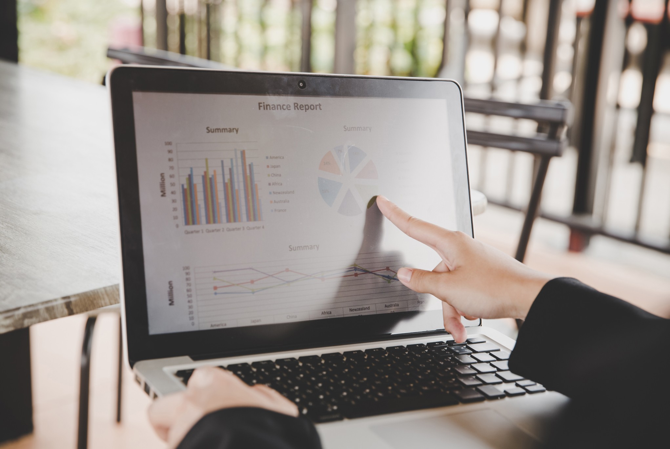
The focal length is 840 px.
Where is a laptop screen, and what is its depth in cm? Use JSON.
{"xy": [285, 206], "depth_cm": 69.6}
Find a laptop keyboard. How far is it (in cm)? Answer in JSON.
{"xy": [386, 378], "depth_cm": 64.8}
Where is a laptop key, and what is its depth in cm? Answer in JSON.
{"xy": [398, 403], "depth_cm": 62.1}
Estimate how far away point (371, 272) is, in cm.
71.7
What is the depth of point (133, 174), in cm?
65.3
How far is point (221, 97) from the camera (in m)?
0.686
